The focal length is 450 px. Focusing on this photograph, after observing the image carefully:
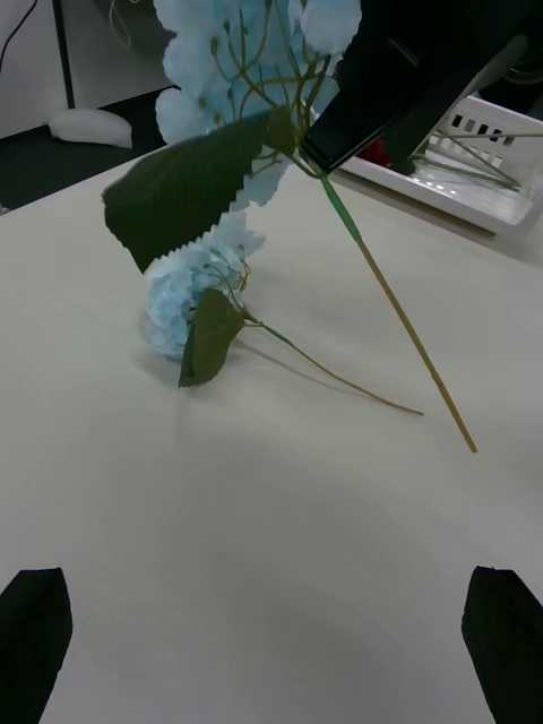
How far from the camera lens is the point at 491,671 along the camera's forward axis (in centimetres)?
8.9

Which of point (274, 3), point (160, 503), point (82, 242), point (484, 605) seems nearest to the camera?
point (484, 605)

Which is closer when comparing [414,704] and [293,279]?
[414,704]

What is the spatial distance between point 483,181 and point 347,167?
285 millimetres

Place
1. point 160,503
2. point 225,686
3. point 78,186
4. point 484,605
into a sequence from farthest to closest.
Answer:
point 78,186 → point 160,503 → point 225,686 → point 484,605

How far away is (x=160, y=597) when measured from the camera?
0.285m

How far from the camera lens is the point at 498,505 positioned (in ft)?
1.227

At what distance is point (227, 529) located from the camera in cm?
32.2

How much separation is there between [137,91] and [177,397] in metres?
2.761

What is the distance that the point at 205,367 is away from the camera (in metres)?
0.387

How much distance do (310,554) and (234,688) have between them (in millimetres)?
95

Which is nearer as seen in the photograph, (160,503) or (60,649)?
(60,649)

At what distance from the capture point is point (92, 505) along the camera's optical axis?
0.317 meters

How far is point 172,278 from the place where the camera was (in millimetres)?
389

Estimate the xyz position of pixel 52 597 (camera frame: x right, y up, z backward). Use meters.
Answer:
(-0.046, -0.051, -0.094)

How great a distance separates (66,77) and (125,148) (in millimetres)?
412

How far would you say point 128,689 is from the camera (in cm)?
25.2

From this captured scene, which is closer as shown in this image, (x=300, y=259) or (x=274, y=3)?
(x=274, y=3)

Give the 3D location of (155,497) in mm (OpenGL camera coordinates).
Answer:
(-84, -100, -328)

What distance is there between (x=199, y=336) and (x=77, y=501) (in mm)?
152

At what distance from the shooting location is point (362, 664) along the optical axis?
280 millimetres

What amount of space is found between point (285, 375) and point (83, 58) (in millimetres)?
2452

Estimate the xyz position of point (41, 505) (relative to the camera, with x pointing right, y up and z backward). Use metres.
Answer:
(-0.160, -0.101, -0.310)
